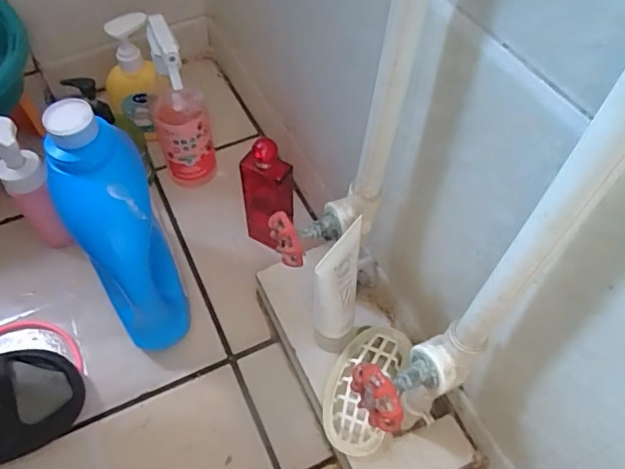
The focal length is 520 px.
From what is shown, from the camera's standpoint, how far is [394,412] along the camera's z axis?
345 mm

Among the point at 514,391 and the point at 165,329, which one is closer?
the point at 514,391

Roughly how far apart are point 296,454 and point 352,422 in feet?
0.26

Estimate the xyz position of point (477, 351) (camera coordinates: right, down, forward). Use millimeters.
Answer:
(111, 79, 356)

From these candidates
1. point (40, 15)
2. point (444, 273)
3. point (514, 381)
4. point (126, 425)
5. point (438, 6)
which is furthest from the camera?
point (40, 15)

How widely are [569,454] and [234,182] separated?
500 mm

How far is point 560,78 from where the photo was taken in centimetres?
24.3

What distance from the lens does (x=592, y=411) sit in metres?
0.31

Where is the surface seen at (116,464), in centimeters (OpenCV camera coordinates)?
(-19.2, 22.6, 49.7)

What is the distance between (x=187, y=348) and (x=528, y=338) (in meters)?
0.36

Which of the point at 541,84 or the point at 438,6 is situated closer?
the point at 541,84

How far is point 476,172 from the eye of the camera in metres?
0.32

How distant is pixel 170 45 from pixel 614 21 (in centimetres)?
39.7

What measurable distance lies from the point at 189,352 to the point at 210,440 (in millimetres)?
97

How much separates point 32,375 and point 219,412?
0.19 m

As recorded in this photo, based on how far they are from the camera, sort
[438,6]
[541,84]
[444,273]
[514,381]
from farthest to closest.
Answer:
[444,273]
[514,381]
[438,6]
[541,84]

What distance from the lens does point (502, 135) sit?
11.49 inches

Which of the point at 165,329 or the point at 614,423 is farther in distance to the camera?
the point at 165,329

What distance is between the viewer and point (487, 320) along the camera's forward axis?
0.32 m

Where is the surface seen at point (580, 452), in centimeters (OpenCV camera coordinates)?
(16.6, 13.5, 33.1)

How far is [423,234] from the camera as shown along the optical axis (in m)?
0.42

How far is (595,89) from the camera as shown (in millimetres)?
230

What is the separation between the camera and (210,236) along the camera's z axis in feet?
2.12
